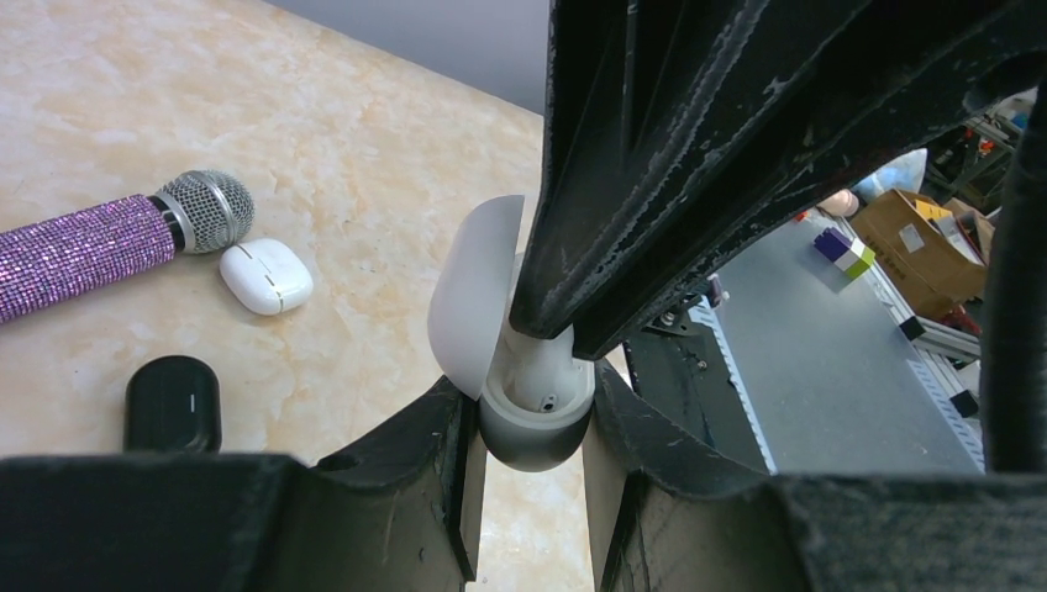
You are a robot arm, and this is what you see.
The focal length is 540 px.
The estimated depth of the purple glitter microphone from the camera is 27 centimeters.
The estimated depth of the white charging case at 538,434 from the camera is 10 centimeters.
The estimated depth of the black case at 173,403 from the camera is 26 centimeters.
The estimated depth of the closed white case at 267,275 from the camera is 33 centimeters.
The estimated depth of the white earbud from the camera is 11 centimeters.
The real width of the closed white case at 267,275 is roughly 4 centimeters.
